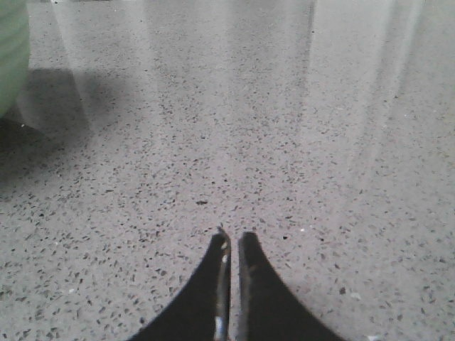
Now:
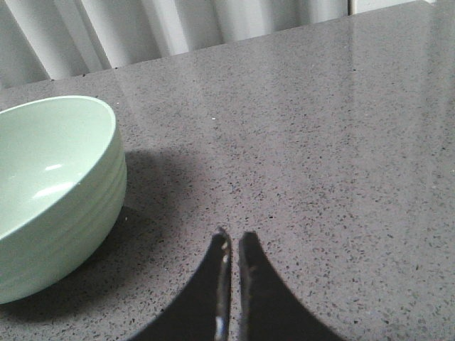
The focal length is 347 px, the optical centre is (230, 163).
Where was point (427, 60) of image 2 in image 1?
[385, 32]
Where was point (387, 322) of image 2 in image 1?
[321, 239]
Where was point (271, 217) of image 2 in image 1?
[203, 137]
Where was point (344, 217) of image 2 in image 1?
[286, 143]
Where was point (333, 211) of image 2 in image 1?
[274, 138]
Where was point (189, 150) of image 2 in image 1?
[120, 73]
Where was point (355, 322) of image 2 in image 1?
[285, 237]
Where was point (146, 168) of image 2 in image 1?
[63, 83]
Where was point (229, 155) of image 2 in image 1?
[167, 83]
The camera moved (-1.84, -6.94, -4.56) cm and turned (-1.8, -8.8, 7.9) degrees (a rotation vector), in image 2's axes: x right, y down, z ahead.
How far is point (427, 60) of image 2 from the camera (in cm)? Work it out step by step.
In image 1: (385, 32)
Lens distortion: small
With the camera's turn undone = (385, 32) rotated by (1.8, 8.8, -7.9) degrees = (434, -18)
Shift in y = -18 − 60 = -78 px
Pixels from centre = -18 − 163 = -181 px
Depth = (focal length × move down − pixels from centre × move ahead) ÷ shift = (347 × (-6.94) − (-181) × (-4.56)) ÷ (-78) = (-2408.18 − 825.36) ÷ (-78) = -3233.54 ÷ (-78) = 41.5 cm
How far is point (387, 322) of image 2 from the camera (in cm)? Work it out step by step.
In image 1: (321, 239)
Lens distortion: small
With the camera's turn undone = (321, 239) rotated by (1.8, 8.8, -7.9) degrees = (390, 214)
Shift in y = 214 − 322 = -108 px
Pixels from centre = 214 − 163 = 51 px
Depth = (focal length × move down − pixels from centre × move ahead) ÷ shift = (347 × (-6.94) − 51 × (-4.56)) ÷ (-108) = (-2408.18 − (-232.56)) ÷ (-108) = -2175.62 ÷ (-108) = 20.1 cm
